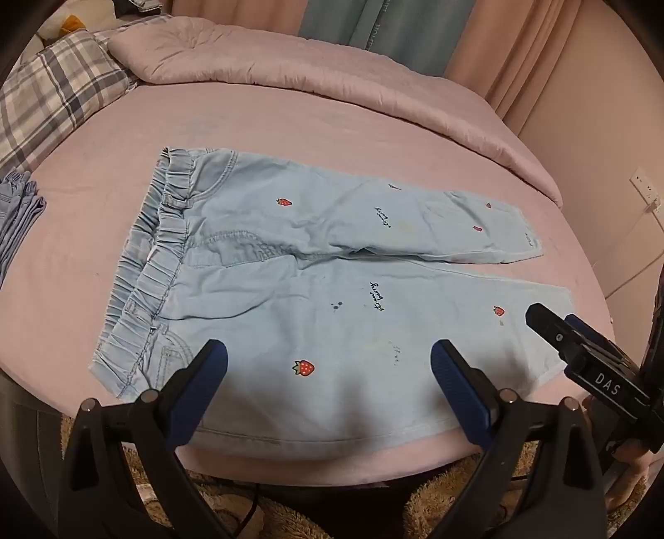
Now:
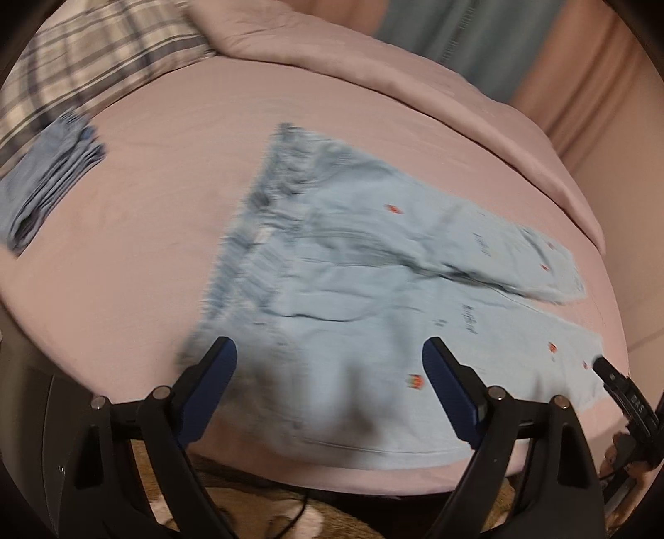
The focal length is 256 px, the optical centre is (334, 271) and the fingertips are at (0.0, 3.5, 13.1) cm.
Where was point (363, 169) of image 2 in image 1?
[253, 170]
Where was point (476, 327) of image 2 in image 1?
[383, 303]
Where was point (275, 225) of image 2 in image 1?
[164, 241]
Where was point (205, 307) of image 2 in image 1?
[109, 319]
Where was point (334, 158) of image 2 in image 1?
[221, 167]
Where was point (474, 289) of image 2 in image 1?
[383, 265]
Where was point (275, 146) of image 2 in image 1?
[162, 170]
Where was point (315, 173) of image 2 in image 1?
[199, 186]
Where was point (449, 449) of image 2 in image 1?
[357, 436]
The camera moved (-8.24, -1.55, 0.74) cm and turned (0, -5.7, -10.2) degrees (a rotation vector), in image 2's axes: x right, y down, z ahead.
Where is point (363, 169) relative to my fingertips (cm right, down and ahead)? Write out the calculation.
In image 1: (253, 170)
Lens distortion: too large to triangulate
Depth by eye ≈ 29.0 cm
Right of the camera ≈ 3.5 cm
Down from the camera ≈ -12.3 cm
Offset = (right, down, depth) − fingertips = (3.5, -12.3, 29.0) − (0.0, 3.5, 13.1) = (3.5, -15.8, 15.9) cm
Between the fingers? no
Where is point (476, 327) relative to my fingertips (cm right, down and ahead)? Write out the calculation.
In image 1: (383, 303)
Lens distortion: too large to triangulate
Depth by eye ≈ 22.2 cm
Right of the camera ≈ 14.2 cm
Down from the camera ≈ 5.7 cm
Offset = (right, down, depth) − fingertips = (14.2, 5.7, 22.2) − (0.0, 3.5, 13.1) = (14.2, 2.2, 9.1) cm
Between the fingers? no
